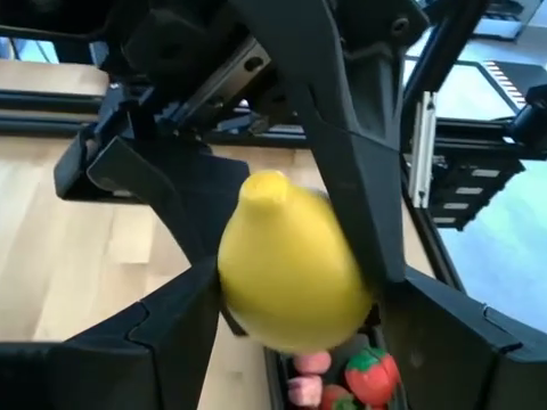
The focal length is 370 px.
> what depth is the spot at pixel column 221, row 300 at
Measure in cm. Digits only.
10.0
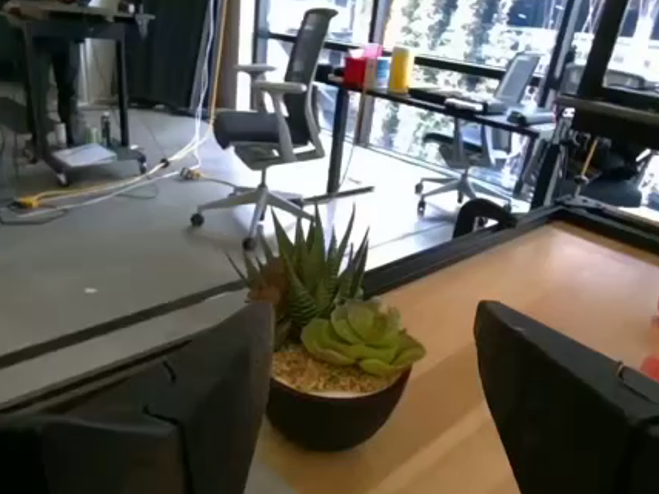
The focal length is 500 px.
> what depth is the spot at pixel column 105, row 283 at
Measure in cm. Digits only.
209.1
